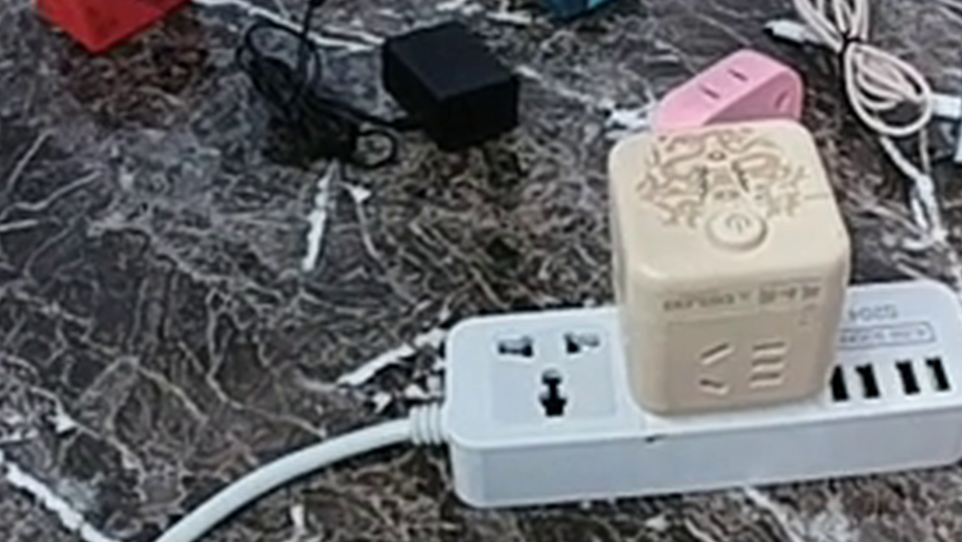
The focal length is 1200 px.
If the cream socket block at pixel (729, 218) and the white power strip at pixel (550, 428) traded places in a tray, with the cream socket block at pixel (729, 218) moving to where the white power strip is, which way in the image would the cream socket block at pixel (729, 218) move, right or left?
Left.

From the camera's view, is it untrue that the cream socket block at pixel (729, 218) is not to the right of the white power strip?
Yes.

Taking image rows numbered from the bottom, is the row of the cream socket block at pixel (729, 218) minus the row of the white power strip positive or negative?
Positive.

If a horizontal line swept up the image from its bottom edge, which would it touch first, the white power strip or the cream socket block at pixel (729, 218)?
The white power strip.

